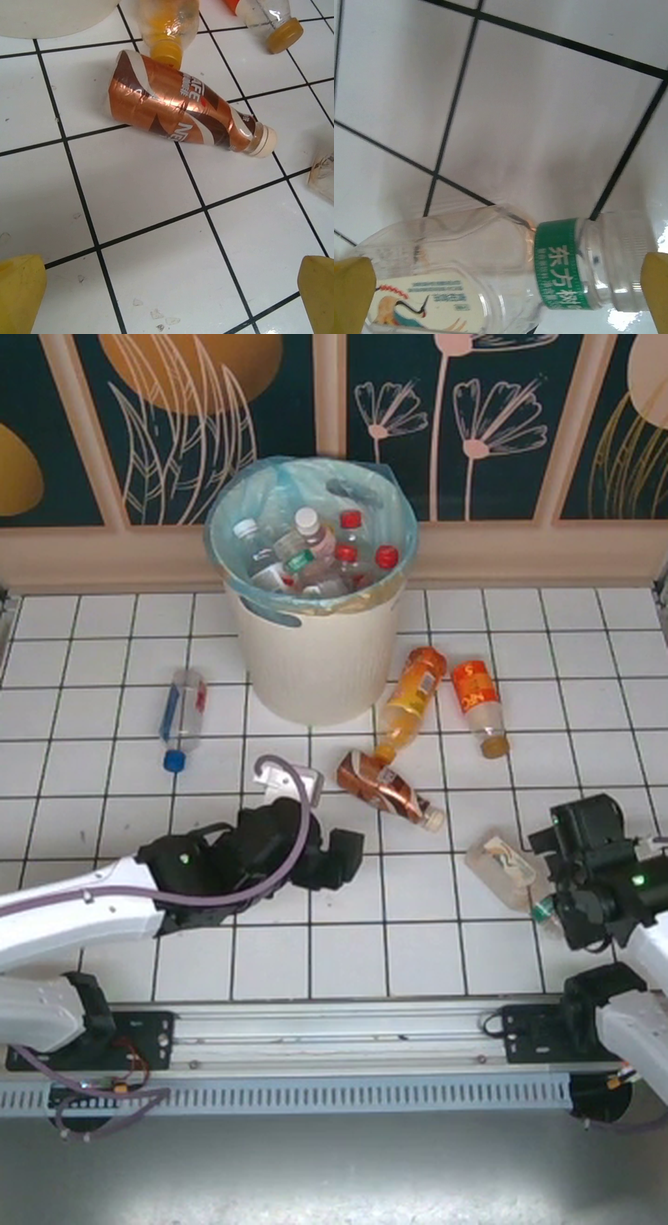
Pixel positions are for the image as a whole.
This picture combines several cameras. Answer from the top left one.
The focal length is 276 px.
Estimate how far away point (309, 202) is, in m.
0.28
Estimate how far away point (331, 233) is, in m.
0.28
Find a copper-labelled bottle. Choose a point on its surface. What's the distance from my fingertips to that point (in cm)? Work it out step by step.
Where the fingertips would meet: pixel (171, 268), depth ≈ 9.4 cm
Copper-labelled bottle: pixel (183, 111), depth ≈ 22.6 cm
Forward = object depth - fingertip depth = 22.6 - 9.4 = 13.2 cm
Right of the fingertips ≈ 1.1 cm
Down from the fingertips ≈ -8.1 cm
Distance = sqrt(forward^2 + right^2 + down^2) = sqrt(13.2^2 + 1.1^2 + (-8.1)^2) = 15.5 cm
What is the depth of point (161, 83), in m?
0.22
